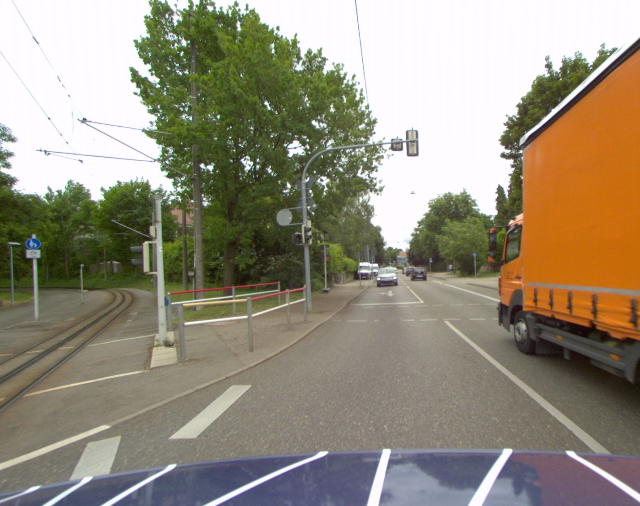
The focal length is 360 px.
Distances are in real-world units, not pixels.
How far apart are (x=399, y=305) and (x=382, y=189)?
239 inches

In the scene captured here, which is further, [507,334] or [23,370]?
[23,370]

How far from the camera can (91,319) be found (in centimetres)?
1657

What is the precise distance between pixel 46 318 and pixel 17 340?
658 cm

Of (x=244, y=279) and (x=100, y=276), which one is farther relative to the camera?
(x=100, y=276)

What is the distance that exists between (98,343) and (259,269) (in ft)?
49.8

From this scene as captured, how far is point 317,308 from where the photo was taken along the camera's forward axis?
14402mm

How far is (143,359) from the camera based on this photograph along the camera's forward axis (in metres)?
7.62

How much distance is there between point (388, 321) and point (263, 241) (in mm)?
18550

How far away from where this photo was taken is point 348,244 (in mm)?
55710

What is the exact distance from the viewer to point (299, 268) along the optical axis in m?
24.7

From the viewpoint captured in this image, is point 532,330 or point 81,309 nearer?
point 532,330

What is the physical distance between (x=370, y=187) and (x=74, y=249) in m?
64.1

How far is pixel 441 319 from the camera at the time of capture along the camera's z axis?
10.0 m

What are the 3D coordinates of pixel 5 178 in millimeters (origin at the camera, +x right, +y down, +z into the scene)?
(-18351, -4417, 26087)

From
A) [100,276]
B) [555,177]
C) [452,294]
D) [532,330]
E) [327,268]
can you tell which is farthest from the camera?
[100,276]

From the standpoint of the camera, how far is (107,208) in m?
48.5

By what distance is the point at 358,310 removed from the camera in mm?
14133

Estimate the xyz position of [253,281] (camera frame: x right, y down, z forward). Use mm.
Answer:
(-4333, 2074, 26716)

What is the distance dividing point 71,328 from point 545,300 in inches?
593

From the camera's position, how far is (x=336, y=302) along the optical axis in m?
16.2

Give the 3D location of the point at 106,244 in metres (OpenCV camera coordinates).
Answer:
(-26.52, -0.96, 52.69)

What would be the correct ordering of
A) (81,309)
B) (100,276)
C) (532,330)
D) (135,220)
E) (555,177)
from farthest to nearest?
(100,276)
(135,220)
(81,309)
(532,330)
(555,177)
